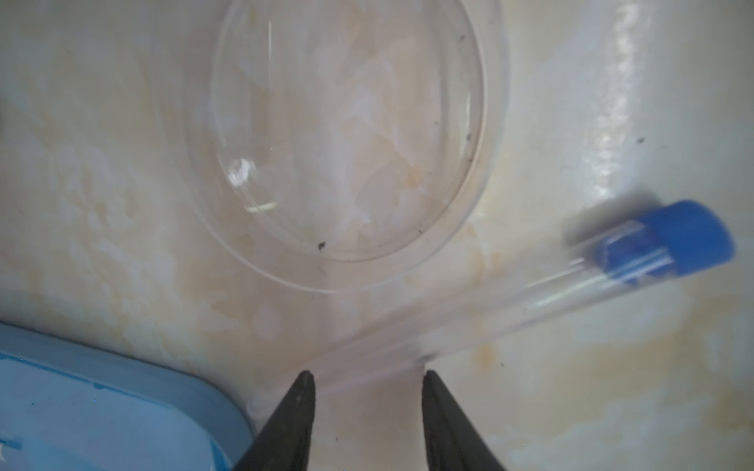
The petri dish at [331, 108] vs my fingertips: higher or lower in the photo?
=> higher
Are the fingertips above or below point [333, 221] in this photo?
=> below
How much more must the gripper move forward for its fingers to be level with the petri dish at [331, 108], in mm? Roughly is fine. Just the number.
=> 27
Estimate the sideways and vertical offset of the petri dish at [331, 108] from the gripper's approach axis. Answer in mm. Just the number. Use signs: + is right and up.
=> (-10, 84)
